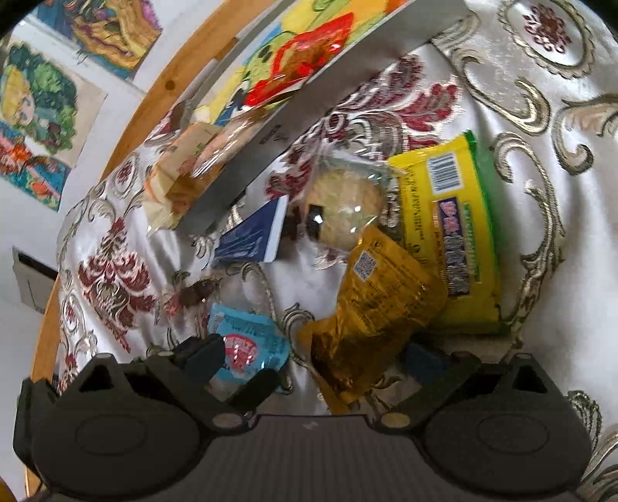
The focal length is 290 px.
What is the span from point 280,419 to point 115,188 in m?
0.45

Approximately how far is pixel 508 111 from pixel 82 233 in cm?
53.6

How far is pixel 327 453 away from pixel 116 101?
0.66 meters

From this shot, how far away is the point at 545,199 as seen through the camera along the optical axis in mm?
101

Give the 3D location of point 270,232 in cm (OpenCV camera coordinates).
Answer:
(-2.6, -2.3, 18.1)

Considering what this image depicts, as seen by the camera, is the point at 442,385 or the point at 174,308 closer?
the point at 442,385

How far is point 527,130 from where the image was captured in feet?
0.35

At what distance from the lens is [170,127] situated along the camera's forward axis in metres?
0.38

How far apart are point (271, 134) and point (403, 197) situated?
0.11m

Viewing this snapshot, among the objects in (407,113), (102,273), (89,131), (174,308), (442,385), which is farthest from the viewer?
(89,131)

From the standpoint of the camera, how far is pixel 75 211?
0.39m

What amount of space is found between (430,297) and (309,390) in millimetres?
112

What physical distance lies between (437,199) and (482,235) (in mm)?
32

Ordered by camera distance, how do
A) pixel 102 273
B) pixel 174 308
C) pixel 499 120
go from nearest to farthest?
1. pixel 499 120
2. pixel 174 308
3. pixel 102 273

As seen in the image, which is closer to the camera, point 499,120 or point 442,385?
point 442,385

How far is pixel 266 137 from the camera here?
0.666 feet

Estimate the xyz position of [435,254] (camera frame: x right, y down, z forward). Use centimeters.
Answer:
(6.1, -0.7, 13.3)

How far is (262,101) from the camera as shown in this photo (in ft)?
0.63

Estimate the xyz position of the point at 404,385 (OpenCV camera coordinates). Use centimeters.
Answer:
(4.8, 6.1, 13.6)

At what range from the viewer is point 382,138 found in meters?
0.16

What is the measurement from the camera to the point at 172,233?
31.9 centimetres

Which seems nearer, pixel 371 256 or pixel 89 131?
pixel 371 256

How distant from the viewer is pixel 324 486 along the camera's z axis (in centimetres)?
3.8
